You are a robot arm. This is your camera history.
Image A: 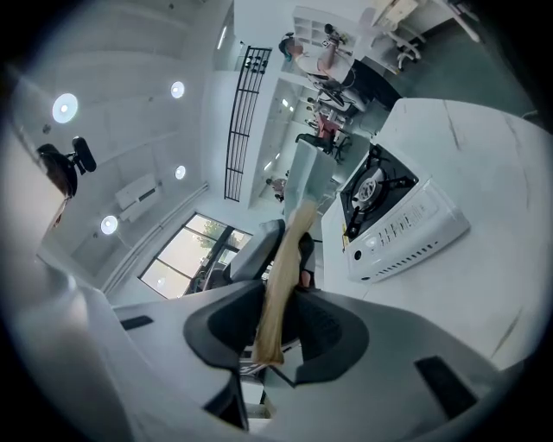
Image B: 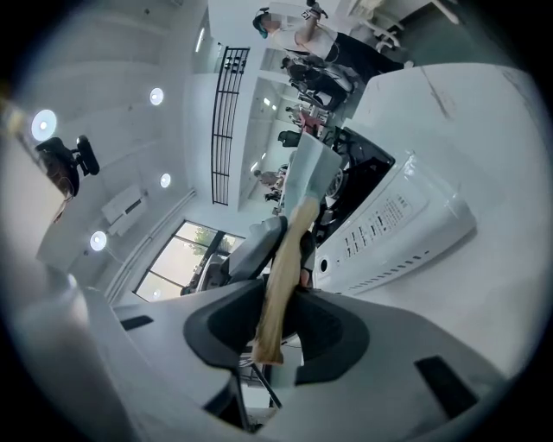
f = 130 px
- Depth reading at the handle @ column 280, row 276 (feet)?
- Depth: 0.3 ft.
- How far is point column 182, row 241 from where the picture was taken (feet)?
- Somewhere near 14.7 ft.
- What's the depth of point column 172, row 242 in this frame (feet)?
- Estimated at 14.1 ft.
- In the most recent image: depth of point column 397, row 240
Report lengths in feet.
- Roughly 0.3 ft.
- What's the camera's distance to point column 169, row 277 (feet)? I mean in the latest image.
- 11.4 ft from the camera.
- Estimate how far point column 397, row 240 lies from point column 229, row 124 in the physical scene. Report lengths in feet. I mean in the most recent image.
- I get 16.9 ft.
